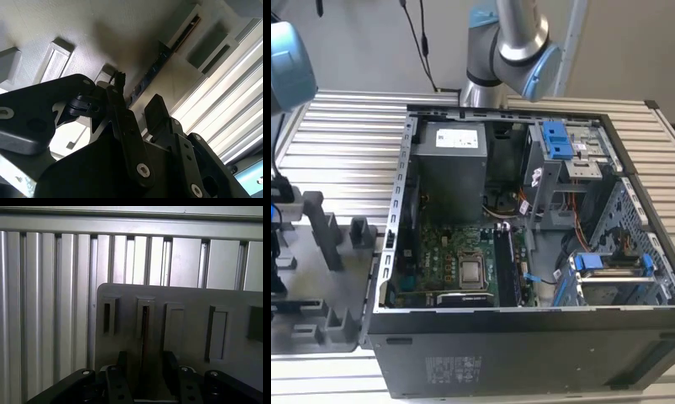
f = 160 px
- camera to the spot at [71, 326] distance pls
(Unit: centimeters) Use a full sentence.
- The camera is separated from the spot at [71, 326] by 18.5 centimeters.
- Tell me how far into the scene the memory stick seen at [144, 325] sits, measured from the camera. (Unit: centimeters) Use a full sentence.
- The z-distance from the camera to the memory stick seen at [144, 325] is 16.7 centimeters.
- Need depth of the spot at [218, 350] from the camera. (Unit: centimeters) Use a full sentence.
- In camera coordinates, the spot at [218, 350] has a depth of 16.5 centimeters.
- Give me the direct distance from the memory stick seen at [144, 325] to the spot at [147, 268]. (Unit: centimeters) Use a full sentence.
- Taking depth into account, the memory stick seen at [144, 325] and the spot at [147, 268] are 6.2 centimeters apart.
- Guess how far the spot at [247, 368] is from the lens. (Unit: centimeters) Use a full sentence.
- The distance between the lens and the spot at [247, 368] is 17.2 centimeters.
